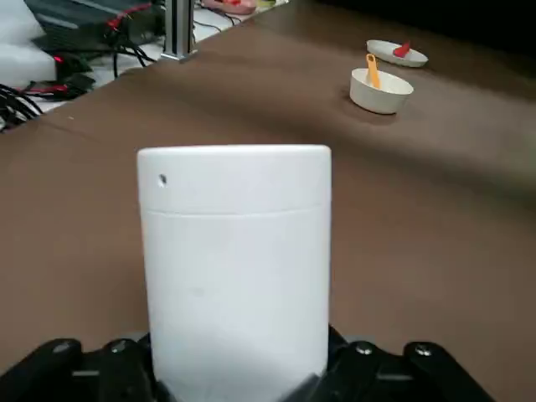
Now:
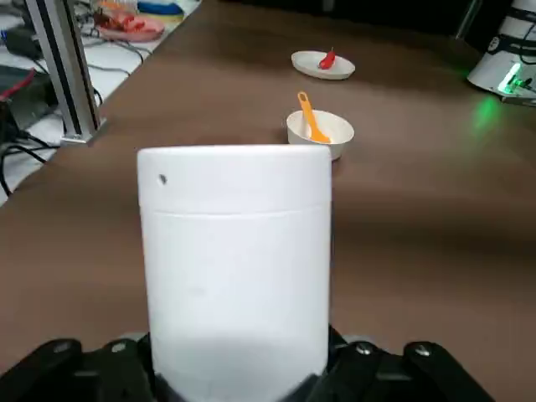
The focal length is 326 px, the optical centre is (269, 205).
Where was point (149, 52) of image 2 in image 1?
[240, 21]
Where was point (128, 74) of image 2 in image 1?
[220, 31]
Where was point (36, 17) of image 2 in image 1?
out of view
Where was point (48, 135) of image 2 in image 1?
[150, 53]
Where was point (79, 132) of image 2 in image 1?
[175, 52]
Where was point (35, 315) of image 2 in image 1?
[122, 143]
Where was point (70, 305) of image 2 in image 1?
[148, 144]
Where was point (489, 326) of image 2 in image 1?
[517, 249]
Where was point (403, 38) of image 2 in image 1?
[486, 51]
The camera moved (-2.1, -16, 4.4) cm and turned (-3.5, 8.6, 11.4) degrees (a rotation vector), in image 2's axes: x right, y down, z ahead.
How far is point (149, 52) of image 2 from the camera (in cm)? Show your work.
Match in image 1: (240, 21)
Lens distortion: small
Corrected for the turn = (240, 21) rotated by (3.5, -8.6, -11.4) degrees = (147, 2)
Shift in y = 2 − 52 = -50 px
Pixels from centre = 2 − 205 = -203 px
Depth = (focal length × move down − pixels from centre × move ahead) / shift = (326 × (-16) − (-203) × 4.4) / (-50) = (-5216 − (-893.2)) / (-50) = -4322.8 / (-50) = 86.5 cm
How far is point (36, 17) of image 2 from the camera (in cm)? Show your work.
Match in image 1: out of view, so can't triangulate
Depth by eye ≈ 41.6 cm
